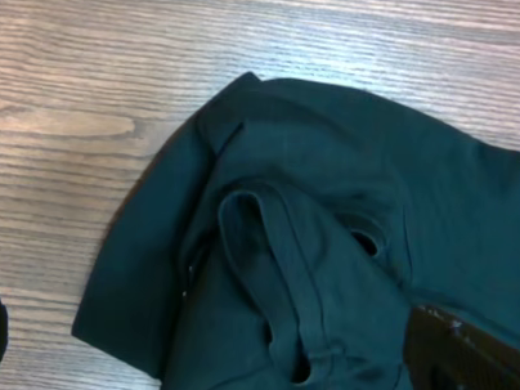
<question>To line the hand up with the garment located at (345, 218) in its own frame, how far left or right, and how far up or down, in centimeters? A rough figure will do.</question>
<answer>right 9 centimeters, down 8 centimeters</answer>
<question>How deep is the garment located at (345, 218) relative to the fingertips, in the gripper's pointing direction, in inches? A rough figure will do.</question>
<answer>6 inches</answer>
